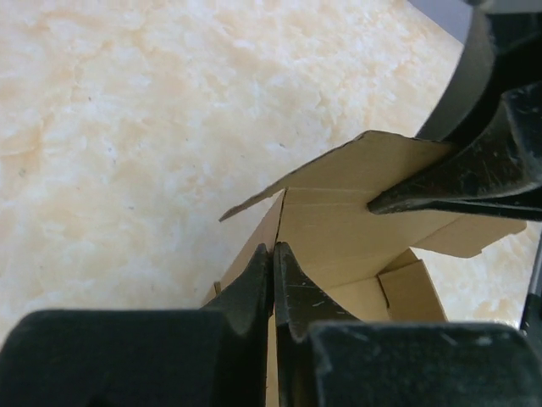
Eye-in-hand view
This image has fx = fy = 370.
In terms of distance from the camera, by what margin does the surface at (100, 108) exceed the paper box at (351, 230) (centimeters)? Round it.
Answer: ~12cm
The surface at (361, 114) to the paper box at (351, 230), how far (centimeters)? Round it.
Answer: ~26cm
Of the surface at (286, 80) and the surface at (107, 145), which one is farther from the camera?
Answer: the surface at (286, 80)
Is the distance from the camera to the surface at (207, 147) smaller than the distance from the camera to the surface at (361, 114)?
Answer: yes
